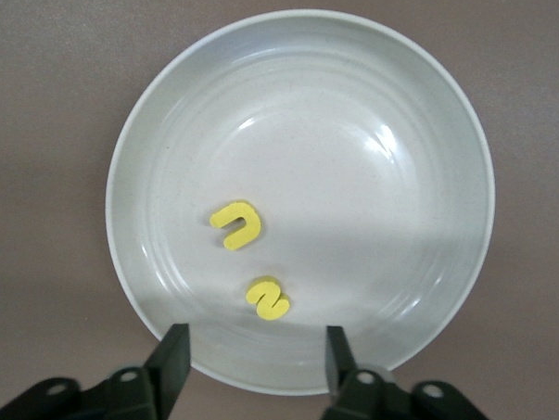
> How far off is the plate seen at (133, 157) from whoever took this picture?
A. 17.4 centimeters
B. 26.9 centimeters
A
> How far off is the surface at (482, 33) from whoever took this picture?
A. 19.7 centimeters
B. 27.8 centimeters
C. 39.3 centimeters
A
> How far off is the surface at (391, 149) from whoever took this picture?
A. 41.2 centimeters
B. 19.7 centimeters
B
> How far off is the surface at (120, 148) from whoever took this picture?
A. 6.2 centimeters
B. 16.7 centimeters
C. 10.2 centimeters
B
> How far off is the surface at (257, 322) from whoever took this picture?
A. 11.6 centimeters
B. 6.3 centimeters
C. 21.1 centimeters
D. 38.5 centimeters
C
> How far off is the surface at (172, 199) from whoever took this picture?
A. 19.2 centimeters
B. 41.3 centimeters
A
